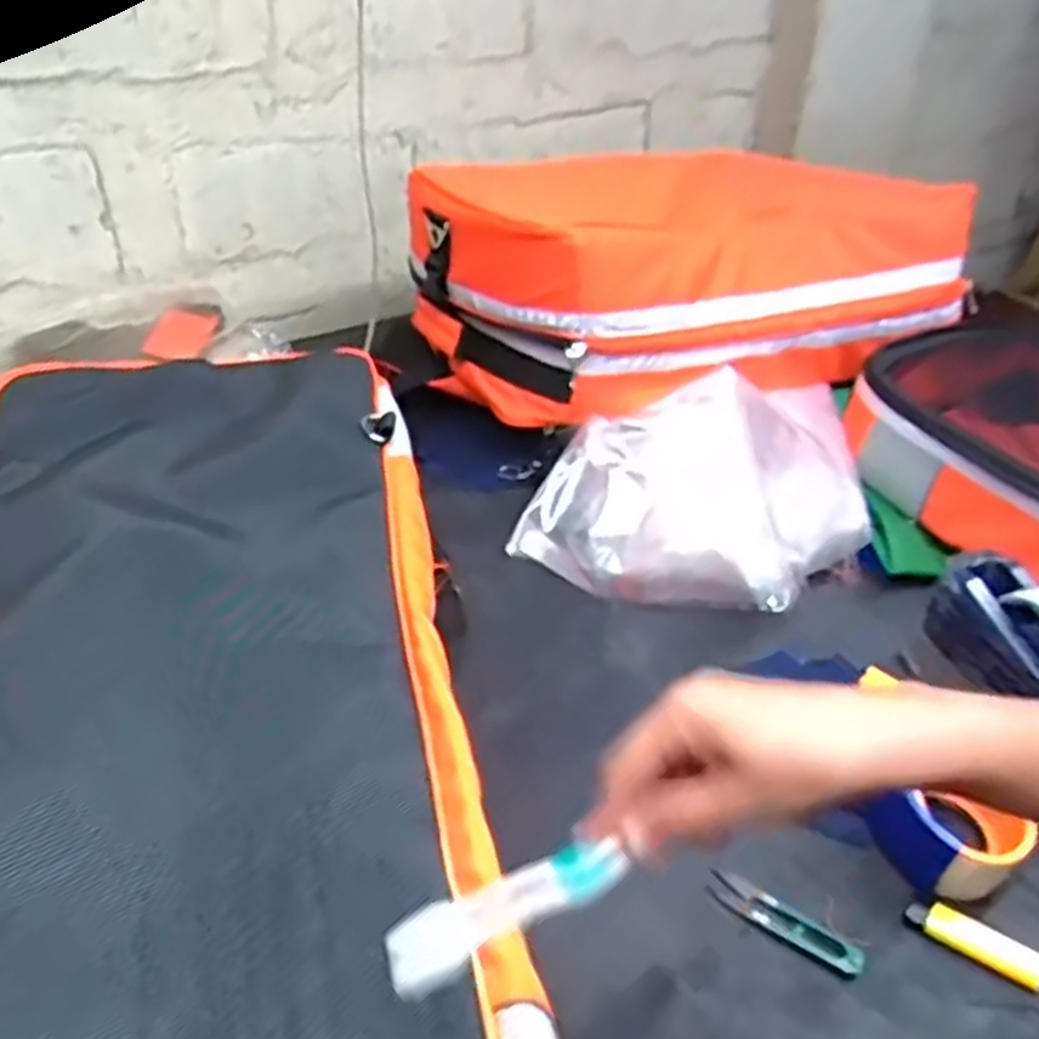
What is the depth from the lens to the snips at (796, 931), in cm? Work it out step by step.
Opposite edges: (713, 879), (863, 969)
Physical size across the view ~ 11.3 cm
Apparent size = sqrt((863 - 713)**2 + (969 - 879)**2) = 175 px
Focal length ~ 870 px
Distance from the camera = focal length * physical size / apparent size = 870 * 11.3 / 175 = 56.2 cm
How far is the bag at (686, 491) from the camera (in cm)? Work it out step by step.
Opposite edges: (521, 514), (870, 540)
Physical size across the view ~ 33.3 cm
Apparent size = sqrt((870 - 521)**2 + (540 - 514)**2) = 350 px
Distance from the camera = focal length * physical size / apparent size = 870 * 33.3 / 350 = 82.8 cm
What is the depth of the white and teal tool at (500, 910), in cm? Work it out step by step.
Opposite edges: (389, 973), (617, 842)
Physical size across the view ~ 10.7 cm
Apparent size = sqrt((617 - 389)**2 + (973 - 842)**2) = 263 px
Distance from the camera = focal length * physical size / apparent size = 870 * 10.7 / 263 = 35.4 cm
